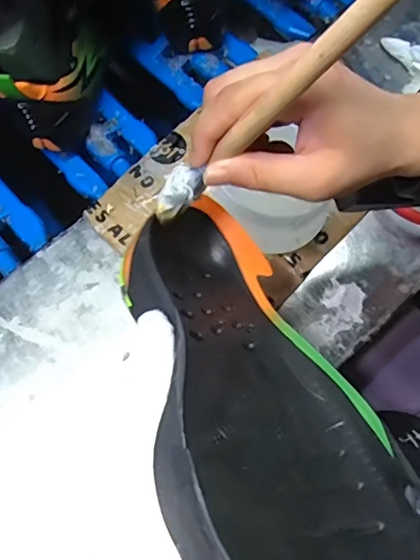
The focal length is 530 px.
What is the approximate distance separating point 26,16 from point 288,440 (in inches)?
14.81

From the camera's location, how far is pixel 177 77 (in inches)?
21.65

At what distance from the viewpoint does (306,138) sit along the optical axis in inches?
9.68

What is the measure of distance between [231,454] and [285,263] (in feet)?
0.794

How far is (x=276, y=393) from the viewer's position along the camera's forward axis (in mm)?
244

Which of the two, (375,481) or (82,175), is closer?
(375,481)

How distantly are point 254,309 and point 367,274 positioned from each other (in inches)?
6.23

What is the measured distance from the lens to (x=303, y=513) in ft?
0.612

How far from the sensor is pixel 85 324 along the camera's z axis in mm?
418

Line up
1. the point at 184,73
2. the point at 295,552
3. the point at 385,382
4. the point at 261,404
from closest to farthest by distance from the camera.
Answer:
the point at 295,552
the point at 261,404
the point at 385,382
the point at 184,73

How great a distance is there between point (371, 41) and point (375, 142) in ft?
1.062

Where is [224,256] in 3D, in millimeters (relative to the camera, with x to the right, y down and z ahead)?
(9, -15, 332)

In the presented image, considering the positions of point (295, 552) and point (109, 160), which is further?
point (109, 160)

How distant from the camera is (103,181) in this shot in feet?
1.690

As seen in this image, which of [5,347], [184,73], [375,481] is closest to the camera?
[375,481]

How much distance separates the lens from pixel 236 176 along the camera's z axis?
253 mm

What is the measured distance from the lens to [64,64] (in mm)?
460

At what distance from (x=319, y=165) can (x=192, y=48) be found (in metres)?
0.344

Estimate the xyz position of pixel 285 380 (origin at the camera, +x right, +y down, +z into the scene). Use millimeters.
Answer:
(37, 49, 255)

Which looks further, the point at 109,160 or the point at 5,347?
the point at 109,160

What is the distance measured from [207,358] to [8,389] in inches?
9.13

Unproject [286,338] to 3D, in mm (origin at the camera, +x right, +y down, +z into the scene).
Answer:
(41, 31, 282)

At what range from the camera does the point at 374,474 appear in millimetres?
209
